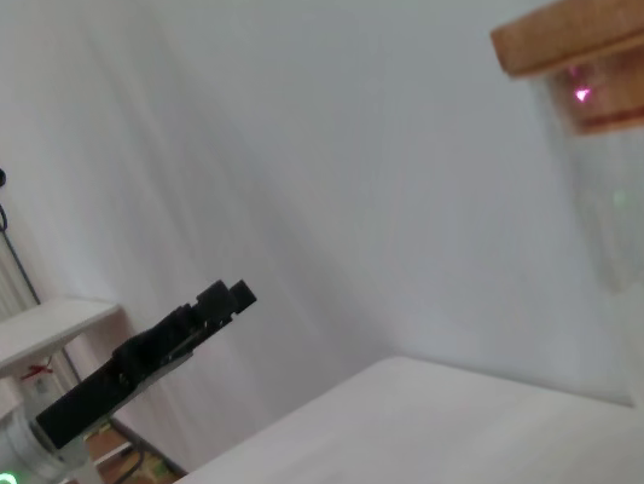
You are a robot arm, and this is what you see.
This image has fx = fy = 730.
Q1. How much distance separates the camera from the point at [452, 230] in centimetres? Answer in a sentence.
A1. The depth is 76.0 centimeters.

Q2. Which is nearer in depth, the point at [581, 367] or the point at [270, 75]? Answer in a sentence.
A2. That would be the point at [581, 367].

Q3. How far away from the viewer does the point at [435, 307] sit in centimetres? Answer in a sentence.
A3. It's roughly 83.8 centimeters from the lens.

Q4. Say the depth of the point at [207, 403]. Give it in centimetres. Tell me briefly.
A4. Somewhere near 162.6 centimeters.

